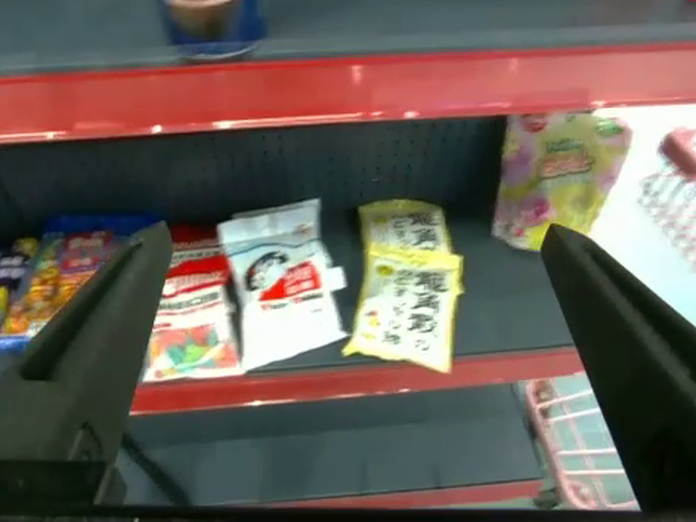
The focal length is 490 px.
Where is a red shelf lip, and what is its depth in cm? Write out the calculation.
Position in the image: (87, 105)
Opposite edges: (317, 59), (320, 122)
Size in the image = √((320 − 317)² + (122 − 59)²) = 63 px
Real size ≈ 3.9 cm
Distance from the camera = focal length × real size ÷ size in the image = 490 × 3.9 ÷ 63 = 30.3 cm
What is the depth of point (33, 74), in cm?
30.1
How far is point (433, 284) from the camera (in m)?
0.68
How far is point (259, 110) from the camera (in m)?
0.31
